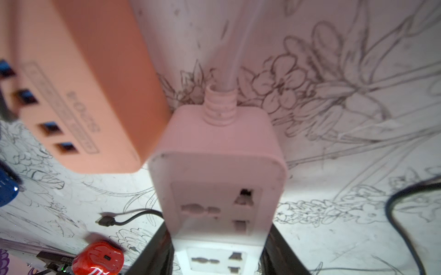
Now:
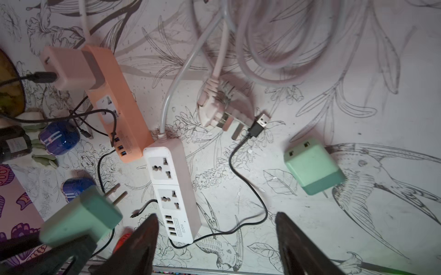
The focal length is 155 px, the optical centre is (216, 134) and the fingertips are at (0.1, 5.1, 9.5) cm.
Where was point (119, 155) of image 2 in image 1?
[50, 149]
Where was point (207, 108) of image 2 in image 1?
out of view
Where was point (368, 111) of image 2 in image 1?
out of view
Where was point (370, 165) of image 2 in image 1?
out of view
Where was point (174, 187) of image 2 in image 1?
[245, 248]
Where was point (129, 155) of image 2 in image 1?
[90, 159]
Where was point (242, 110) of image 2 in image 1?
out of view
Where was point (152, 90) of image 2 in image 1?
out of view
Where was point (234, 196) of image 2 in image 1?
[344, 245]
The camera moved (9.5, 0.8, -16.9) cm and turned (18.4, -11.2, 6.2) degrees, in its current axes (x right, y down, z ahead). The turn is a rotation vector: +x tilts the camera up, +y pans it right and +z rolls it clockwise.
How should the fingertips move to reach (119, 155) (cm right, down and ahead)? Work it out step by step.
In image 1: (50, 149)
Lens distortion: small
Without the rotation = (50, 149) rotated by (-18.4, 11.2, -6.2) degrees = (97, 211)
Disparity in y = 211 - 155 = 56 px
Pixels from centre = 211 - 134 = 77 px
Depth = (focal length × move down - pixels from centre × move ahead) / disparity = (155 × 0.8 - 77 × (-16.9)) / 56 = (124 - (-1301.3)) / 56 = 1425.3 / 56 = 25.5 cm
Right of the camera ≈ -16.0 cm
Down from the camera ≈ 3.2 cm
Offset = (right, down, depth) - fingertips = (-16.0, 3.2, 25.5) - (0.1, 5.1, 9.5) = (-16.1, -1.9, 16.0) cm
Between the fingers? no
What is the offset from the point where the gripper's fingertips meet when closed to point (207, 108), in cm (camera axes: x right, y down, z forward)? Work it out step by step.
In image 1: out of view, so can't triangulate
Depth ≈ 17.6 cm
Right of the camera ≈ -1.0 cm
Down from the camera ≈ -2.7 cm
Offset = (right, down, depth) - fingertips = (-1.0, -2.7, 17.6) - (0.1, 5.1, 9.5) = (-1.1, -7.8, 8.1) cm
Between the fingers? no
